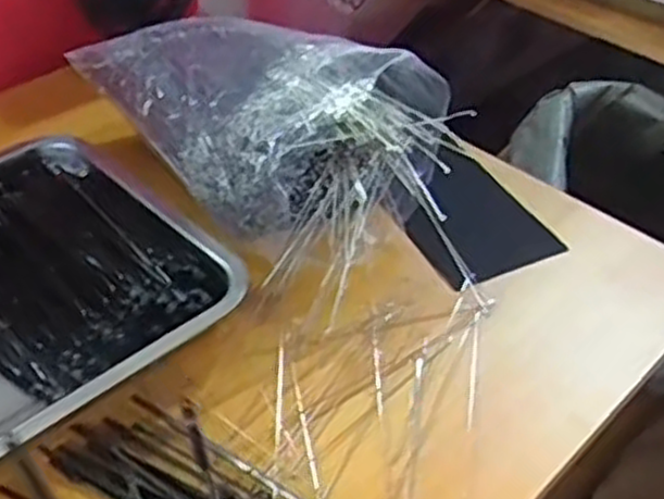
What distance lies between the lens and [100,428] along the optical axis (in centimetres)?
49.4

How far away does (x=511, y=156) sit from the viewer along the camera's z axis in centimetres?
90.9

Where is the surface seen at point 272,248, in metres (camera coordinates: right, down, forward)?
(-0.043, -0.001, 0.594)

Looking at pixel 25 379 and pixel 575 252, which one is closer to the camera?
pixel 25 379

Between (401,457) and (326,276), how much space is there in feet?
0.425

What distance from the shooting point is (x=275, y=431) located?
19.44 inches

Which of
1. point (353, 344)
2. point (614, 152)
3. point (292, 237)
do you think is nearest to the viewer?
point (353, 344)

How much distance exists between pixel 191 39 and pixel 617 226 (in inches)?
14.03

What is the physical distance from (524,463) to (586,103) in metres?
0.430

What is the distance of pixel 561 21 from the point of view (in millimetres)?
998

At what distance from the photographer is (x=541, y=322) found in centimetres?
63.6

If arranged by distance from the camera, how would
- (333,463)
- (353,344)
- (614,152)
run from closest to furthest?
(333,463), (353,344), (614,152)

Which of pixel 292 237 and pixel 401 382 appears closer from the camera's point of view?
pixel 401 382

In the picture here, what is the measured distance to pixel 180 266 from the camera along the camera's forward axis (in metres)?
0.556

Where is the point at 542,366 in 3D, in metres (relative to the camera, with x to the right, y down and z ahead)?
(0.161, 0.089, 0.648)

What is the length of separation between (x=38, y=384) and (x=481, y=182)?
0.349 meters

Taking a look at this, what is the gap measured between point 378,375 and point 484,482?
0.199 metres

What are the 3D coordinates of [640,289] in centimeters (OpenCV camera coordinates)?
(22.4, 2.8, 61.2)

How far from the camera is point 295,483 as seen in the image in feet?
1.544

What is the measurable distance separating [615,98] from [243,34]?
0.485m

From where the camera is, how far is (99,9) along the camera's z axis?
74.5 cm

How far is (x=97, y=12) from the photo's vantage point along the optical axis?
74.7cm
